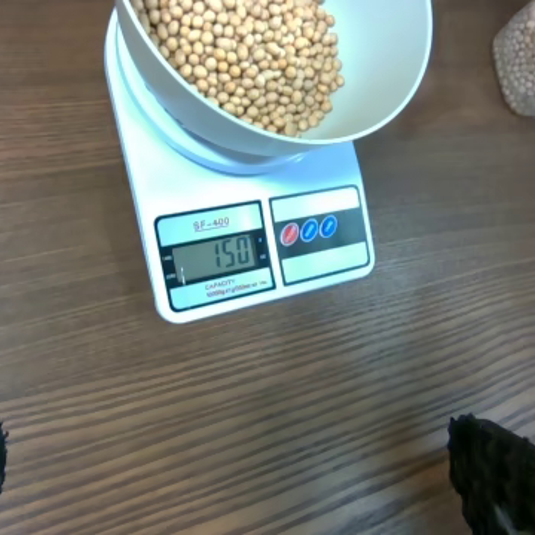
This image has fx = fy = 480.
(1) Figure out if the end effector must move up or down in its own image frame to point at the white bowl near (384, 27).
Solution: up
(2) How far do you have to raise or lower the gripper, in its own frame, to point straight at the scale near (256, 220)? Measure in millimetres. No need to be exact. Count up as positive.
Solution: -31
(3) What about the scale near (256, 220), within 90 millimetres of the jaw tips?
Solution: no
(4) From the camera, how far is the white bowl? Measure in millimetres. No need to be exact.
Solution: 276
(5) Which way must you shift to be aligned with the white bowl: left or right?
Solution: right
